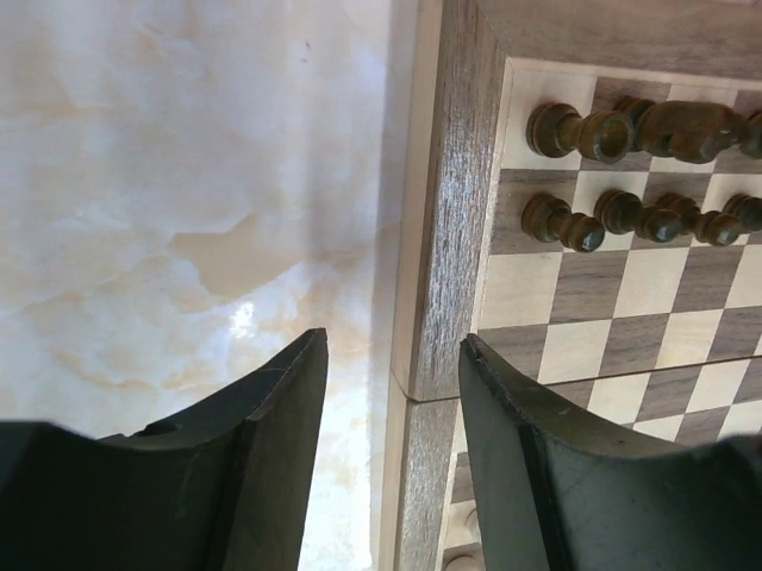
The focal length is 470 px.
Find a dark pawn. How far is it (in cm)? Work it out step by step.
Position in the image: (549, 220)
Opposite edges: (525, 207), (599, 244)
Size in pixels = √((599 - 525)² + (244 - 207)²) = 83 px
Actual size ≈ 2.8 cm
Depth = focal length × actual size / size in pixels = 470 × 2.8 / 83 = 15.9 cm
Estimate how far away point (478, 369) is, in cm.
11.1
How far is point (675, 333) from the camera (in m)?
0.211
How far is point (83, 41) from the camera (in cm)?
13.3
